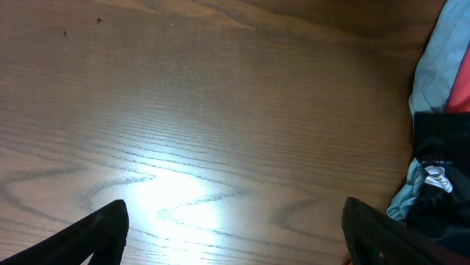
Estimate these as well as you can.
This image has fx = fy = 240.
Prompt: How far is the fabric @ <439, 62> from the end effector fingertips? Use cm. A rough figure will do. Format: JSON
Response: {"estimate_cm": 30}

